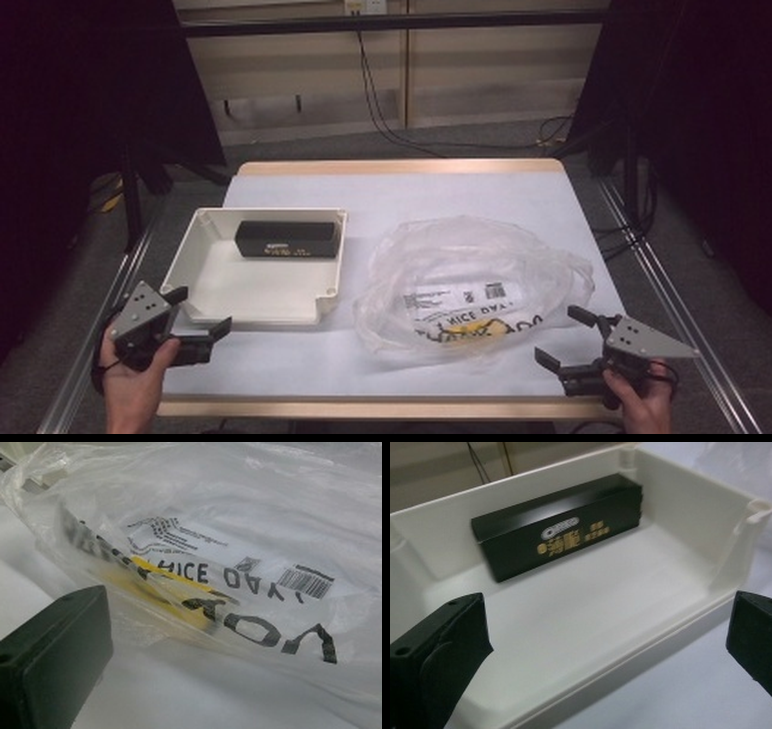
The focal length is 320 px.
**Which of the spot at pixel (247, 447) and the spot at pixel (147, 643) is the camera farther from? Answer in a sentence.**
The spot at pixel (247, 447), it's more distant.

**How far does the spot at pixel (147, 643) sit from the spot at pixel (25, 681) in cm? Tell me briefly.**
13.6 cm

**How far is the spot at pixel (13, 556) to the spot at pixel (2, 666) in cm? Tell me briefly.**
About 27.1 cm, straight-line.

**Need to know if the spot at pixel (2, 666) is further from the camera than the spot at pixel (1, 556). Write 1 for yes and 0 for no.**
0

**Camera-to-spot at pixel (13, 556) range in cm? Answer in a sentence.**
It's 29.7 cm away.

